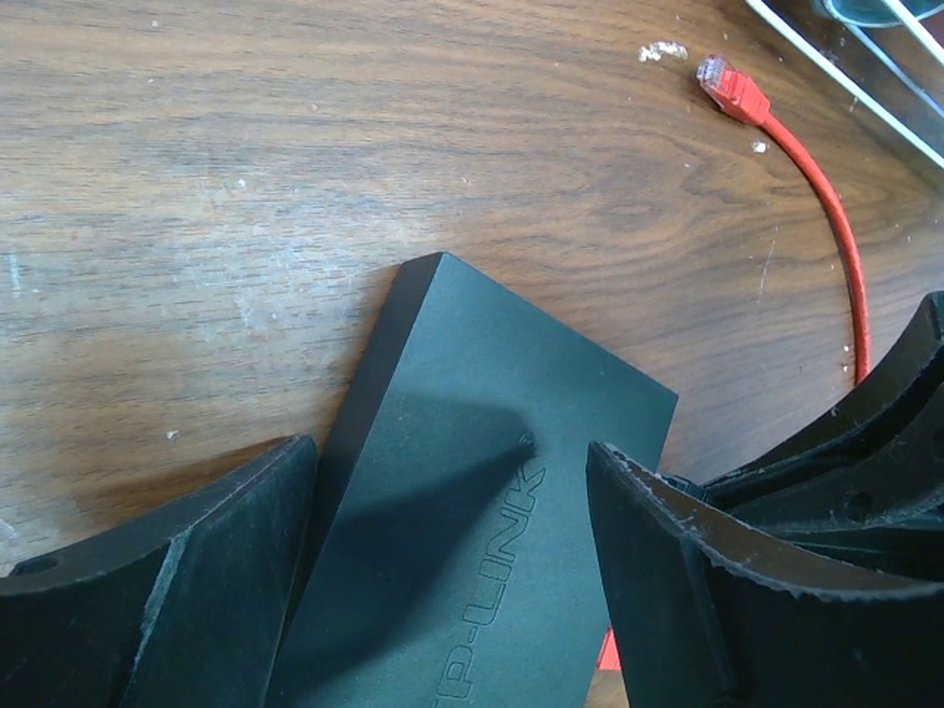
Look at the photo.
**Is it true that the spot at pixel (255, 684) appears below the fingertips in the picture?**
yes

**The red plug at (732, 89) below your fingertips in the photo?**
no

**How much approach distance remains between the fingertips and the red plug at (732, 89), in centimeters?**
15.2 centimeters

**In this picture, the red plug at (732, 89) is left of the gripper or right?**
right

